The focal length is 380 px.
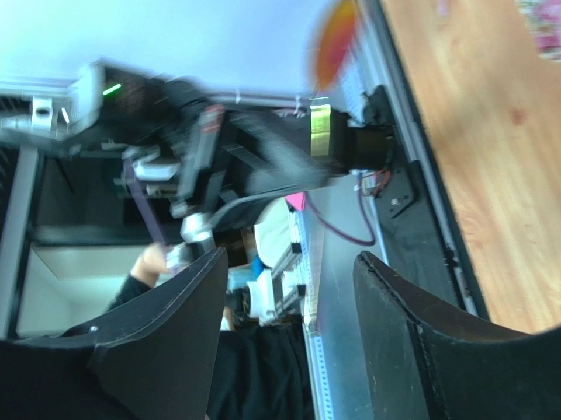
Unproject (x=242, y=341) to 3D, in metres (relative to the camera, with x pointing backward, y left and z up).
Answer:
(-1.172, 0.116, -0.409)

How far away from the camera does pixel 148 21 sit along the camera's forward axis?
661 mm

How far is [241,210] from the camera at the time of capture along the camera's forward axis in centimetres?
29.5

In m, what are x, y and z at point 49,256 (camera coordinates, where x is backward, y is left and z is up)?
(-4.128, 2.505, -0.505)

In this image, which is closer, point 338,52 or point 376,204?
point 338,52

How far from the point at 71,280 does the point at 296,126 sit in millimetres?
4721

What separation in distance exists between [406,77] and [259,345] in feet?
2.988

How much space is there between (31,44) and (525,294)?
0.838 metres

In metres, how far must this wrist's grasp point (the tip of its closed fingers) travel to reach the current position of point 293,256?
0.842

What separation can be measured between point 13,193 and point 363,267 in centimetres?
508.7

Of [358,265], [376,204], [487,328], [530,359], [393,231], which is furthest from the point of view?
[376,204]

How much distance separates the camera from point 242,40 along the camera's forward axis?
728 millimetres

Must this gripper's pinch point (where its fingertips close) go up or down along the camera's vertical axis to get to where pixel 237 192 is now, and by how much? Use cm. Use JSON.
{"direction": "up", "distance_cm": 2.9}

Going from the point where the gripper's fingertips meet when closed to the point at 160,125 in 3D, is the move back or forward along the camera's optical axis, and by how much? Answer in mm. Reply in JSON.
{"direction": "forward", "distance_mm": 174}

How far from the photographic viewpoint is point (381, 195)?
1.855ft

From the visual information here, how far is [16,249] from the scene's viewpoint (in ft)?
13.044

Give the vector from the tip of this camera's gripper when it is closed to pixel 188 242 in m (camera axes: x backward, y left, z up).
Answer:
(-0.184, 0.084, -0.012)

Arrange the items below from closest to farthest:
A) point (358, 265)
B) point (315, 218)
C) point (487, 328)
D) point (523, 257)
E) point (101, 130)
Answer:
point (487, 328) < point (358, 265) < point (101, 130) < point (523, 257) < point (315, 218)

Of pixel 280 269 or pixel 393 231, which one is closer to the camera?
pixel 393 231

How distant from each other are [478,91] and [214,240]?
312 millimetres

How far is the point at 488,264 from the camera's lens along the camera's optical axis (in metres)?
0.376

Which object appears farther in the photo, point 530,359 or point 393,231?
point 393,231

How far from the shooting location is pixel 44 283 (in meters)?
4.110

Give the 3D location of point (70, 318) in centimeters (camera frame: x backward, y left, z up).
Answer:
(-418.3, 230.9, -120.1)

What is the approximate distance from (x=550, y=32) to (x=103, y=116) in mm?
364

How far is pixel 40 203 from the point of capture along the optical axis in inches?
171.92

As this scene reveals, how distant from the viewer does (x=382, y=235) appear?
0.571 m
